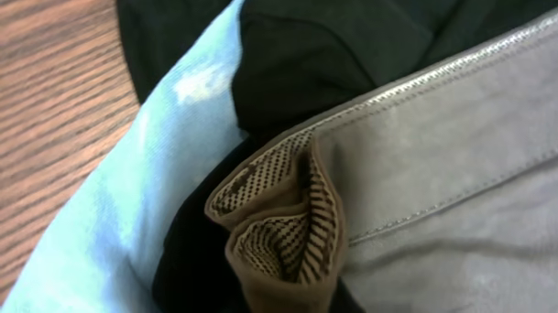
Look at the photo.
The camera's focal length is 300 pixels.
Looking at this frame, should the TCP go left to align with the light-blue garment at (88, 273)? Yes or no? yes
